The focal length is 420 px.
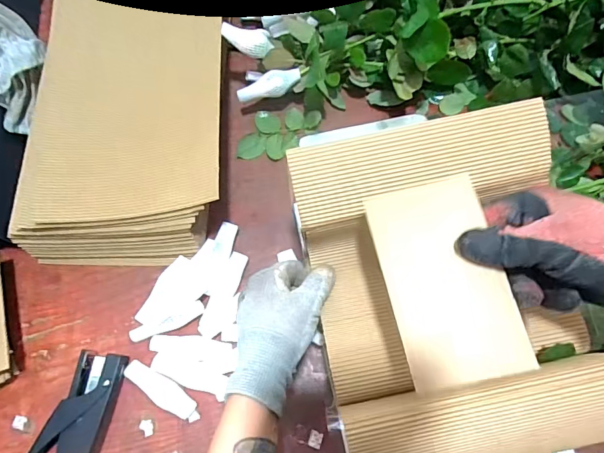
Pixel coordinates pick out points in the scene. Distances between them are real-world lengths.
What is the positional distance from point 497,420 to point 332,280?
0.536 feet

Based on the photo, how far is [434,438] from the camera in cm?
29.8

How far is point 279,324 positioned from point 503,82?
1.490 ft

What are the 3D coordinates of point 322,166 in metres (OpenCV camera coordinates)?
(0.017, -0.050, 0.351)

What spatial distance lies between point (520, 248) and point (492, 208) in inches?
1.64

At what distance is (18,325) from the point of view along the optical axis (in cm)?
50.0

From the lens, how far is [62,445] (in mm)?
441

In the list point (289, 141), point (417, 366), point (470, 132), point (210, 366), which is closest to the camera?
point (417, 366)

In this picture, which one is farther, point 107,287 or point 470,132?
point 107,287

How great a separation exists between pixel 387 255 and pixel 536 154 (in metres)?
0.162

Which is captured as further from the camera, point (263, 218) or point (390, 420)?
point (263, 218)

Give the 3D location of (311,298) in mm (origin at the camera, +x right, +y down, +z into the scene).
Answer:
(7, 59, 343)

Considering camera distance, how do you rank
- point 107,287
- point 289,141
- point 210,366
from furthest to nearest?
point 289,141 > point 107,287 > point 210,366

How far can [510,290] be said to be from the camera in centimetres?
28.1

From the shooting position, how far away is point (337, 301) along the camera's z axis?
0.377m

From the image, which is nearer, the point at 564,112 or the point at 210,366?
the point at 210,366

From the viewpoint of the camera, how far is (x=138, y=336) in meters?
0.484

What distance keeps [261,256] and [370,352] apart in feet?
0.680

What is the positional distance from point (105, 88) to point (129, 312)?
269 millimetres

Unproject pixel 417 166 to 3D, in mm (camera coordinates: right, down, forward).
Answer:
(100, -52, 368)

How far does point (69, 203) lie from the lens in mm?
472

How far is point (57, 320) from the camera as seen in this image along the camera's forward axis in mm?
510

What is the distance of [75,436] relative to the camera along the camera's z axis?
17.37 inches
